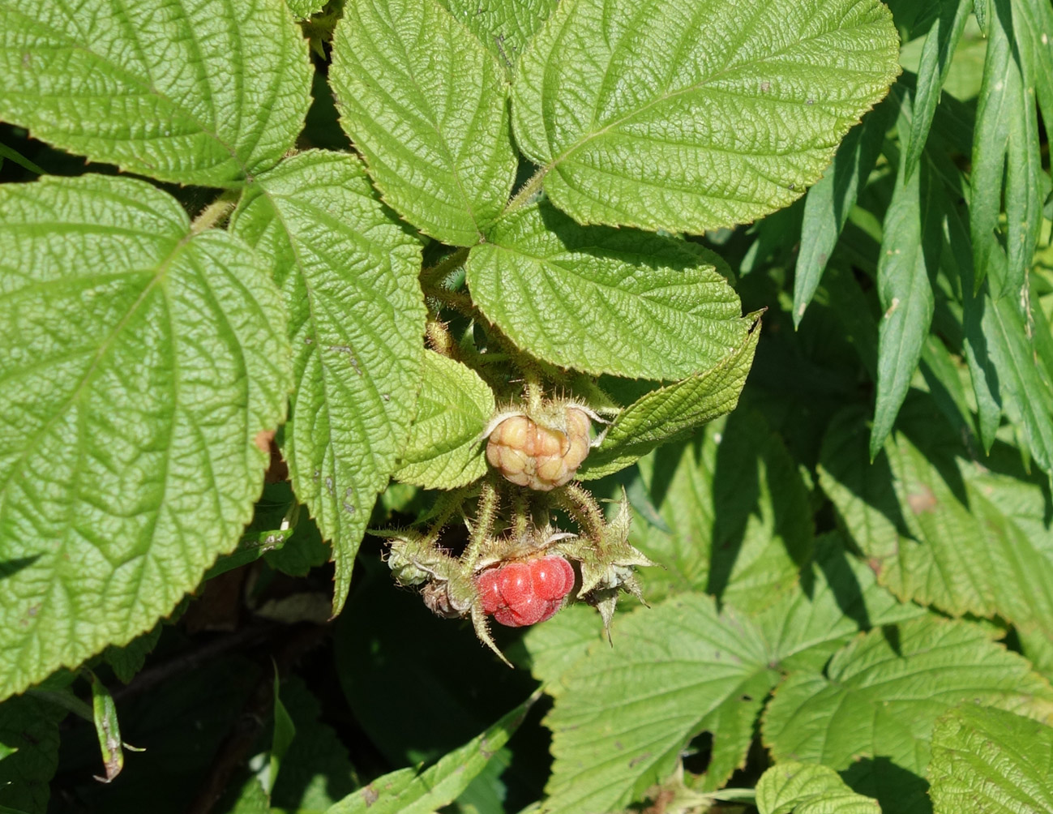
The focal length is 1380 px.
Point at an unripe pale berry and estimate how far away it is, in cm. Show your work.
Pixel: (539, 450)
Edges: (486, 458), (588, 441)
Size in pixels = sqrt((588 - 486)**2 + (458 - 441)**2) = 103 px
Real size ~ 1.4 cm
Depth = focal length * real size / size in pixels = 1380 * 1.4 / 103 = 18.8 cm
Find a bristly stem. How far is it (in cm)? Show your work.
Pixel: (482, 522)
Edges: (468, 571), (493, 476)
Size in pixels = sqrt((493 - 468)**2 + (571 - 476)**2) = 98 px
Real size ~ 1.4 cm
Depth = focal length * real size / size in pixels = 1380 * 1.4 / 98 = 19.7 cm
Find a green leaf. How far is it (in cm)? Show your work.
Pixel: (341, 334)
Edges: (319, 151), (341, 606)
Size in pixels = sqrt((341 - 319)**2 + (606 - 151)**2) = 456 px
Real size ~ 6.0 cm
Depth = focal length * real size / size in pixels = 1380 * 6.0 / 456 = 18.2 cm
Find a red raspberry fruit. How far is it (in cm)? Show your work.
Pixel: (525, 589)
Edges: (482, 601), (573, 577)
Size in pixels = sqrt((573 - 482)**2 + (601 - 577)**2) = 94 px
Real size ~ 1.3 cm
Depth = focal length * real size / size in pixels = 1380 * 1.3 / 94 = 19.1 cm
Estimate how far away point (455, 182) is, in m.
0.193
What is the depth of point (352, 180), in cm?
18.9
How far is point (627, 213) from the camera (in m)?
0.189
